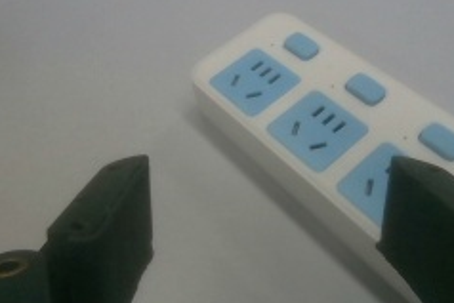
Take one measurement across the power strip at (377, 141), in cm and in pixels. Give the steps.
True span ≈ 7.3 cm
Edges: (315, 213), (418, 95)
Span in the image = √((418 - 315)² + (213 - 95)²) = 157 px
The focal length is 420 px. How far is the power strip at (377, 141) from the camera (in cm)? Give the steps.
Distance = focal length · true span / span in the image = 420 · 7.3 / 157 = 19.5 cm
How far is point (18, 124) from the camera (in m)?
0.24
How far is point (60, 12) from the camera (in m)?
0.30
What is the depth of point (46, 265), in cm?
6.7
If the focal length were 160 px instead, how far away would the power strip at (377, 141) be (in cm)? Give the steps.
Distance = focal length · true span / span in the image = 160 · 7.3 / 157 = 7.4 cm
